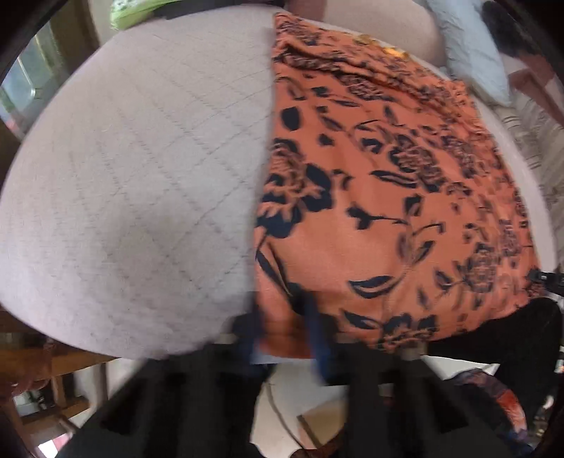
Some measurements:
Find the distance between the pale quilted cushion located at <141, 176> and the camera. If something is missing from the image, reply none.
Roughly 4.5 inches.
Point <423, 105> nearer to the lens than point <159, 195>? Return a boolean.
False
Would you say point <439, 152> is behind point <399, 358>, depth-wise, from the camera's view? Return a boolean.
True
